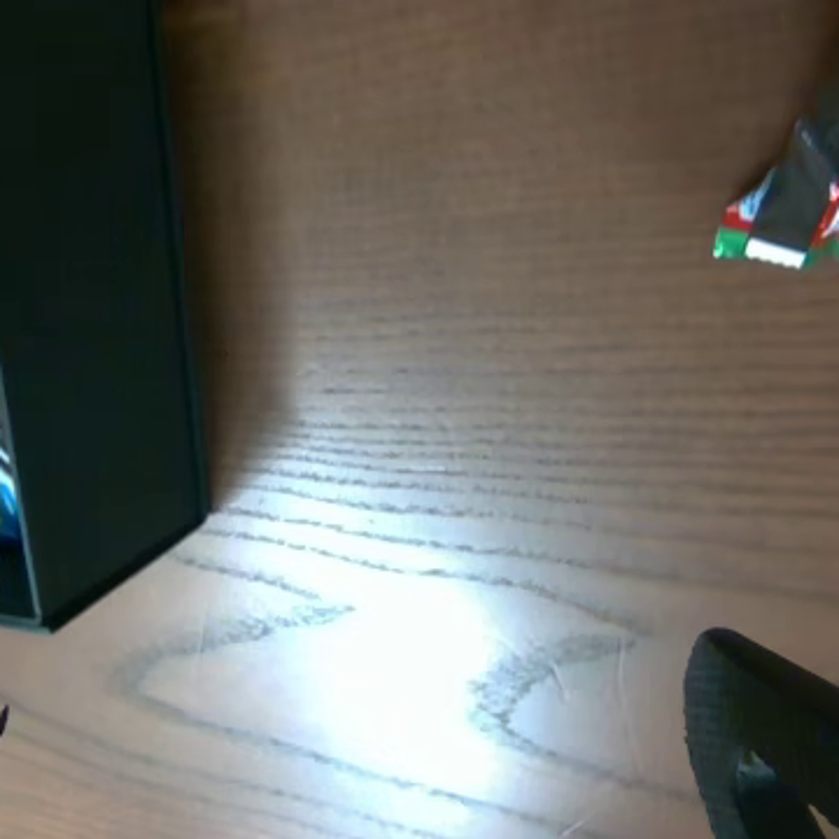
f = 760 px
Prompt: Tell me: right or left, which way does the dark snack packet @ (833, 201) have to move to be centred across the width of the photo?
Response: left

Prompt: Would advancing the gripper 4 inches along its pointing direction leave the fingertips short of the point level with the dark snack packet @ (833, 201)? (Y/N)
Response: N

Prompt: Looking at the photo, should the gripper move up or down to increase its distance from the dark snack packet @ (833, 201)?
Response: down

